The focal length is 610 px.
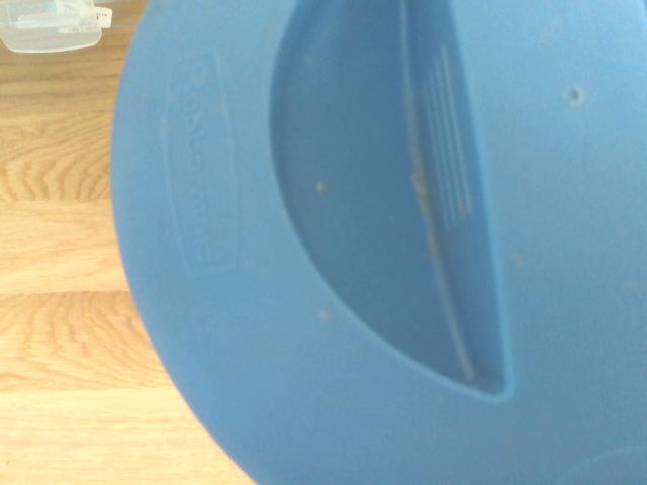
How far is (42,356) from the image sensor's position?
1.055ft

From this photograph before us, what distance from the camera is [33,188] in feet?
1.115

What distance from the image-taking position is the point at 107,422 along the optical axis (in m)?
0.316

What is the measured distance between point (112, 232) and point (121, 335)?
5.6 cm

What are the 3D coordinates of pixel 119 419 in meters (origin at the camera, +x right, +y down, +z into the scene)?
(-0.105, 0.094, 0.317)

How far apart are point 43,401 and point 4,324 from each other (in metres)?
0.046

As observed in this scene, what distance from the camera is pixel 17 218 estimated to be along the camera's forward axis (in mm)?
336

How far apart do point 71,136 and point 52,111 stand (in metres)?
0.019

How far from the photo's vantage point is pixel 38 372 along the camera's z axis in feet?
1.049

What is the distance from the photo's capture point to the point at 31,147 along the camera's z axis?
34.4 centimetres

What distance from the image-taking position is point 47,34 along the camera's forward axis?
1.018ft

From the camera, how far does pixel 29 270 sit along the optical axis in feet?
1.084

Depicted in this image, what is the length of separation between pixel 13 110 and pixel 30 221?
66 millimetres

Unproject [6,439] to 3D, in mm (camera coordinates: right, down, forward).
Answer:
(-161, 102, 313)

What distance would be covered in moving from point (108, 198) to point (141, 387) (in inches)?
4.10

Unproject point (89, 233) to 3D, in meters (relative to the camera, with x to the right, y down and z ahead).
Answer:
(-0.128, -0.002, 0.336)

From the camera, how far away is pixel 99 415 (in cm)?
31.7

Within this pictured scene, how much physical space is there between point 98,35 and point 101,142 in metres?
0.059
